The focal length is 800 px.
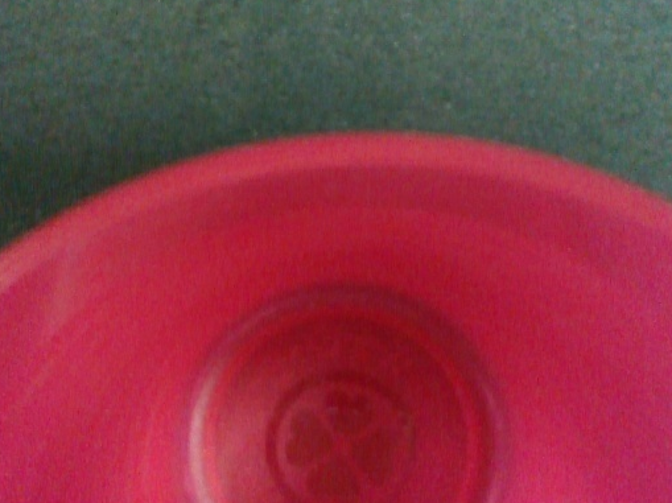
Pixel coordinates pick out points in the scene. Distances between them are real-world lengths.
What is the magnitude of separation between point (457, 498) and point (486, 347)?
27 mm

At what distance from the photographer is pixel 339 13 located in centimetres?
13.2

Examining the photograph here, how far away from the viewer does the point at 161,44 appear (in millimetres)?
132

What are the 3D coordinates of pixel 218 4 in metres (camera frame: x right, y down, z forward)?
(-0.019, -0.040, 0.132)

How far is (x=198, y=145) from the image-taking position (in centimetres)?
13.2

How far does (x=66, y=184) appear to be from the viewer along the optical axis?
5.17 inches

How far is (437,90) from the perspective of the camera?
0.13 meters

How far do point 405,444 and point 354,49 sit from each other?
65 millimetres

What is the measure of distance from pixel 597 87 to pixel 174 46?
6.9cm

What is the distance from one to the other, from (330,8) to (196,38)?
2.3cm

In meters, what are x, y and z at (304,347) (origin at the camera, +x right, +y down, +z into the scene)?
(-0.005, 0.016, 0.130)

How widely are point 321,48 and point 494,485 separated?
7.6 centimetres

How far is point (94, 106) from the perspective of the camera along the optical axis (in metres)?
0.13

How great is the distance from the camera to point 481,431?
13.0 cm

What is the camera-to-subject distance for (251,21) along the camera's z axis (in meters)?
0.13

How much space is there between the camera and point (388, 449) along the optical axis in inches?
5.12

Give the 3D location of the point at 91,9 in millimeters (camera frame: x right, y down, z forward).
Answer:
(-40, -39, 131)
